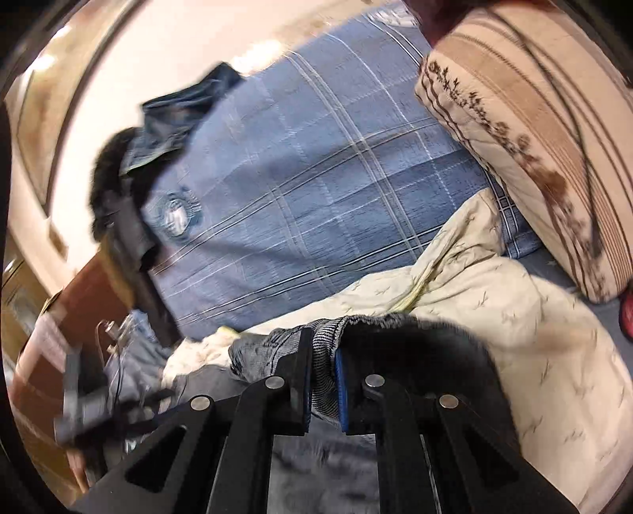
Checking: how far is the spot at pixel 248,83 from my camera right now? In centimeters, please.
Approximately 35.9 centimeters.

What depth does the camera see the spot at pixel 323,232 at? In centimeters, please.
Approximately 39.4 centimeters.

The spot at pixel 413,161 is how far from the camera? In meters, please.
Approximately 0.314 meters.

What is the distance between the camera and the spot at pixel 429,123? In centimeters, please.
Approximately 28.4 centimeters.

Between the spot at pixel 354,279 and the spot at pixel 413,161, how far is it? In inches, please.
Approximately 8.4 inches.

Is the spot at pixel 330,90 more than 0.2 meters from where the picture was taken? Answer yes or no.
Yes.

